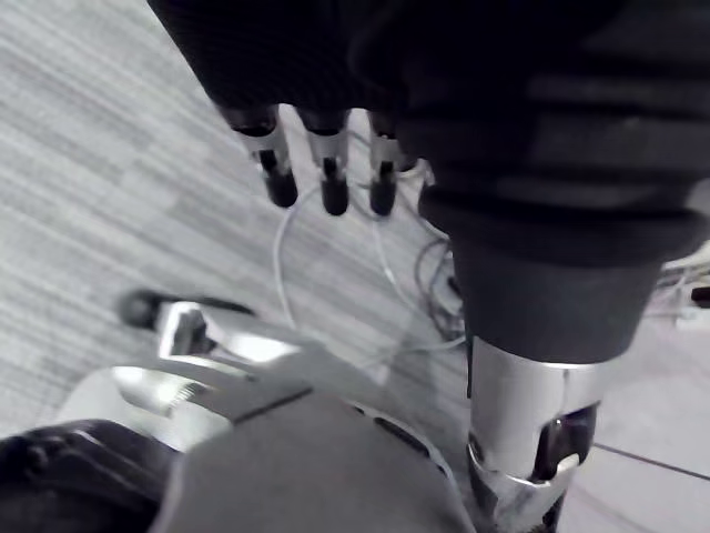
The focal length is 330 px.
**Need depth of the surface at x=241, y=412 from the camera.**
Depth: 12.0 cm.

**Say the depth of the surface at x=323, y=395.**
It's 14.6 cm away.

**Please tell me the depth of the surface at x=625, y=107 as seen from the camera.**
Roughly 3.9 cm from the viewpoint.

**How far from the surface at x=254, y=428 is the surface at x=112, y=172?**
About 59.2 cm apart.

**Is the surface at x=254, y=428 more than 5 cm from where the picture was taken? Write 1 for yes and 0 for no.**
1

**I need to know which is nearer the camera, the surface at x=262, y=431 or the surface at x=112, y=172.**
The surface at x=262, y=431 is nearer.

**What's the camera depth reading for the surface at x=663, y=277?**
I'd estimate 74.8 cm.

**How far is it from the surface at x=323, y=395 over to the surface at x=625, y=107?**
roughly 13.7 cm

